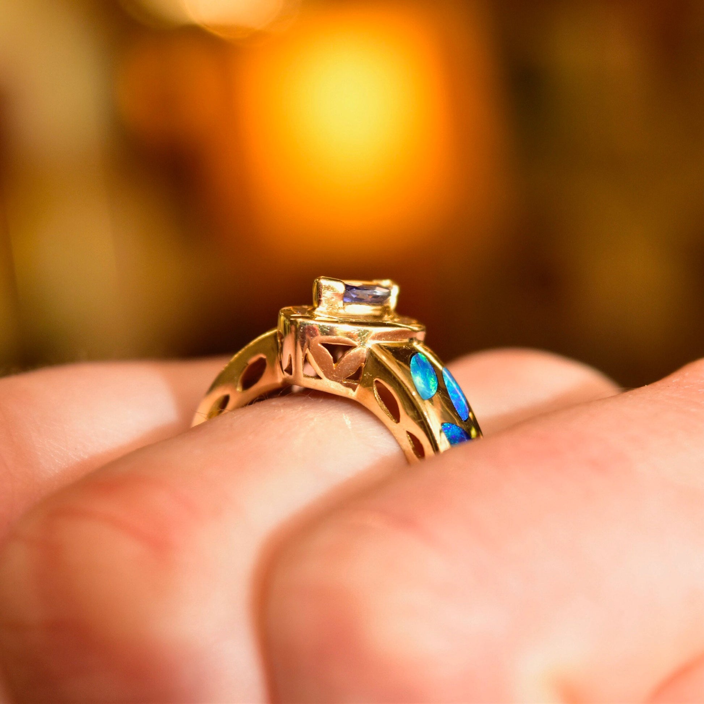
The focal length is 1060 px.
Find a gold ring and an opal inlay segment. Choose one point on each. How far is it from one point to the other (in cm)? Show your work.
Gold ring: pixel (353, 365), depth ≈ 7.7 cm
Opal inlay segment: pixel (424, 376), depth ≈ 7.7 cm
Offset across the image ≈ 0.5 cm
Depth offset = 7.7 - 7.7 = 0.0 cm
Distance = √(offset across the image² + depth offset²) = √(0.5² + 0.0²) = 0.5 cm
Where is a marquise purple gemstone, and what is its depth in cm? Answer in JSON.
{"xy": [366, 294], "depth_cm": 8.1}
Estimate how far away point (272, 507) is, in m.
0.07
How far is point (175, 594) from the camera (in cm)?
6.0
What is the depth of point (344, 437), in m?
0.07
